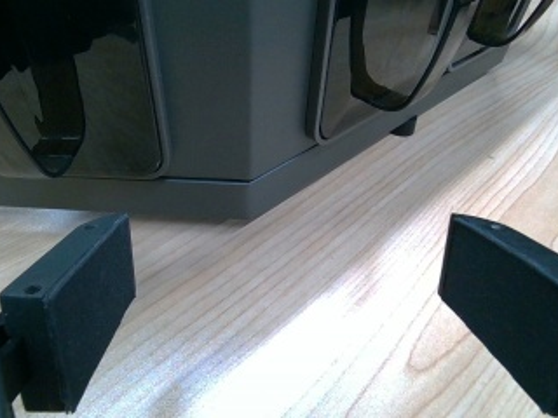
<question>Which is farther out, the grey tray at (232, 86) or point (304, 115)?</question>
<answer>point (304, 115)</answer>
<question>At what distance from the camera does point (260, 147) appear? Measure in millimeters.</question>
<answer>approximately 134 mm</answer>
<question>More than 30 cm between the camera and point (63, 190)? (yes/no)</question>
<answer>no</answer>
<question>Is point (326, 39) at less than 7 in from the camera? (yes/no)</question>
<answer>yes</answer>
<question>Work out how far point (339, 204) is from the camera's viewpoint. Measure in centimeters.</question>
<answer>approximately 18.3 cm</answer>
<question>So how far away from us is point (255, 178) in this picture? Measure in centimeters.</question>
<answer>approximately 14.0 cm</answer>
